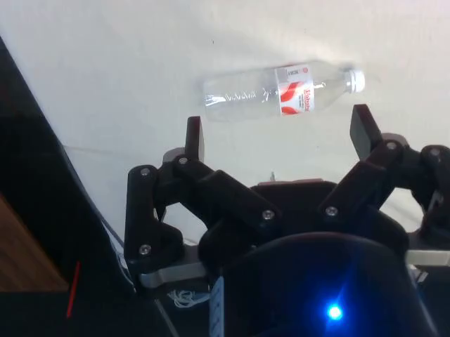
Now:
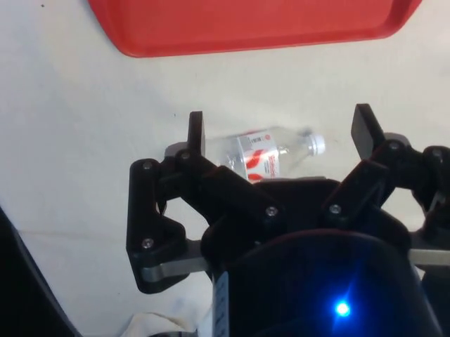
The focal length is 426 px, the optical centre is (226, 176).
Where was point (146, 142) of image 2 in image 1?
[184, 68]
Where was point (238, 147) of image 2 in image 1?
[274, 79]
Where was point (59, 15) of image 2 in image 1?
out of view
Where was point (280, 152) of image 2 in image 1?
[316, 87]
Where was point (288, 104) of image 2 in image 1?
[330, 36]
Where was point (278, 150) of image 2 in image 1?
[314, 84]
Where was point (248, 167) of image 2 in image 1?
[282, 100]
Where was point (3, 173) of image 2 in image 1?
[50, 89]
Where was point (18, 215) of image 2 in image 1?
[64, 131]
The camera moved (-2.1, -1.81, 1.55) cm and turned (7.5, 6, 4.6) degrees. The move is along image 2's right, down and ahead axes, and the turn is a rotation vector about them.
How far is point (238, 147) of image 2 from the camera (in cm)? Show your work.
Same point in image 1: (274, 79)
Lens distortion: small
Corrected for the turn = (274, 79) rotated by (-7.5, -6, -4.6) degrees = (223, 135)
Shift in x = 223 - 238 = -15 px
Pixels from centre = 223 - 226 = -3 px
Depth = (focal length * move right - pixels from centre * move ahead) / shift = (426 * (-2.1) - (-3) * 1.55) / (-15) = (-894.6 - (-4.65)) / (-15) = -889.95 / (-15) = 59.3 cm
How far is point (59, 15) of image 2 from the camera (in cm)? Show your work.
Same point in image 1: out of view, so can't triangulate
Depth by eye: about 47.3 cm
